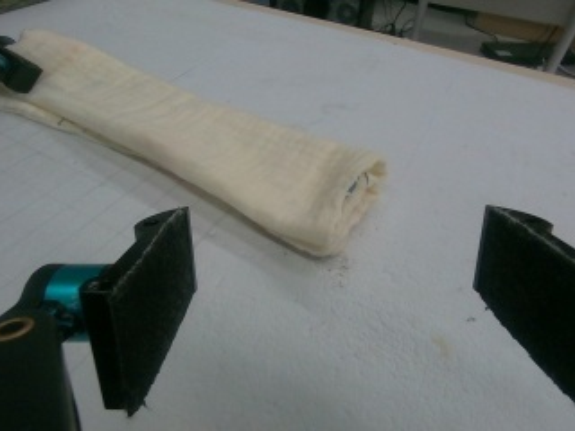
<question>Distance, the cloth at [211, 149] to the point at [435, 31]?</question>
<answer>From the cloth at [211, 149] to the point at [435, 31] it is 2.402 m.</answer>
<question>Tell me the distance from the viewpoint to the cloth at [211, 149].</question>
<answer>The camera is separated from the cloth at [211, 149] by 0.226 m.</answer>
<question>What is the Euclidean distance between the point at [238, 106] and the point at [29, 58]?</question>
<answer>The 3D distance between the point at [238, 106] and the point at [29, 58] comes to 0.165 m.</answer>
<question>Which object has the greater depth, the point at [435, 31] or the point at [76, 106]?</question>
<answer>Of the point at [435, 31] and the point at [76, 106], the camera is farther from the point at [435, 31].</answer>
